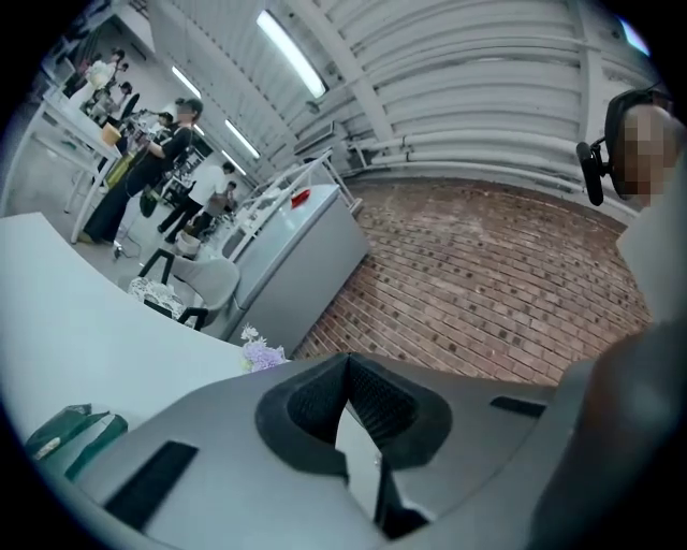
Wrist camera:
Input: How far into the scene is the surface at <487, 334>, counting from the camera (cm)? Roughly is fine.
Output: Roughly 63 cm
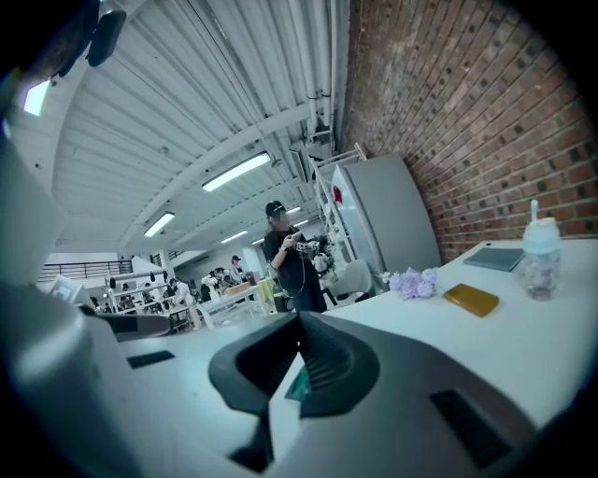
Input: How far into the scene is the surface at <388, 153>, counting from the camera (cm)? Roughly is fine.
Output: Roughly 110 cm
